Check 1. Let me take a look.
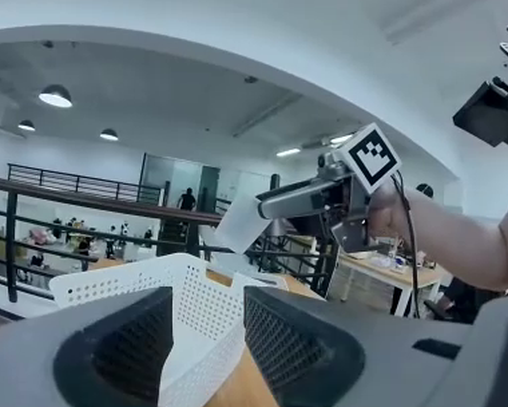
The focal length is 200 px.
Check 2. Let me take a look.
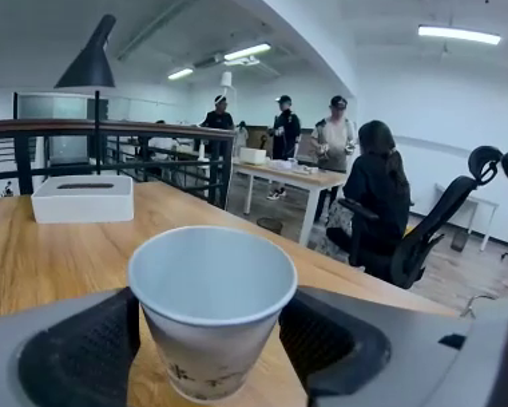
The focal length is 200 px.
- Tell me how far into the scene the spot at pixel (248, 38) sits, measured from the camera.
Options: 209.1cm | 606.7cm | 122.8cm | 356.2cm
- 356.2cm
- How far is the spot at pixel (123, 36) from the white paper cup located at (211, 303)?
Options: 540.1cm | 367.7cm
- 540.1cm
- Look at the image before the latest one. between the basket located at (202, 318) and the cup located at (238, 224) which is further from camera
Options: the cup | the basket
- the basket
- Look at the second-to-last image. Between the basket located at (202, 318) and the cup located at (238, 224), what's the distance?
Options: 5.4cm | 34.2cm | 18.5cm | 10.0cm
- 34.2cm
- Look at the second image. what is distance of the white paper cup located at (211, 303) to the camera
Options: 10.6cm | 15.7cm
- 10.6cm
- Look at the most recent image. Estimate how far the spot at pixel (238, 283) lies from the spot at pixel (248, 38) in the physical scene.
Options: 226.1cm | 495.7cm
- 495.7cm
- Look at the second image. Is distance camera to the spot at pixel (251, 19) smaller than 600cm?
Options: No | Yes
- Yes
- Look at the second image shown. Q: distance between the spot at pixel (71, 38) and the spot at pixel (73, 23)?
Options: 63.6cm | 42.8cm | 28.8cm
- 63.6cm
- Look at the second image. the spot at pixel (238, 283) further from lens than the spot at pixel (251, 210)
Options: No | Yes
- No
